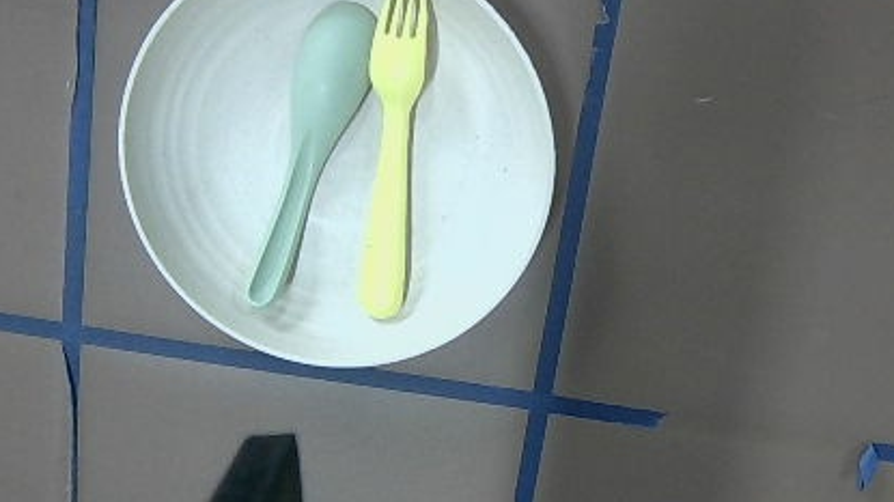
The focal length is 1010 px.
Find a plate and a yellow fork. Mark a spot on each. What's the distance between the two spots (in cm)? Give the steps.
Plate: pixel (205, 98), depth ≈ 47.2 cm
Yellow fork: pixel (403, 22), depth ≈ 45.3 cm
Offset across the image ≈ 10.0 cm
Depth offset = 47.2 - 45.3 = 1.9 cm
Straight-line distance = √(offset across the image² + depth offset²) = √(10.0² + 1.9²) = 10.2 cm
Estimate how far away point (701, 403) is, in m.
0.509
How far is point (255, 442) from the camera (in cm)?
13.9
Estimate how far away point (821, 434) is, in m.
0.511
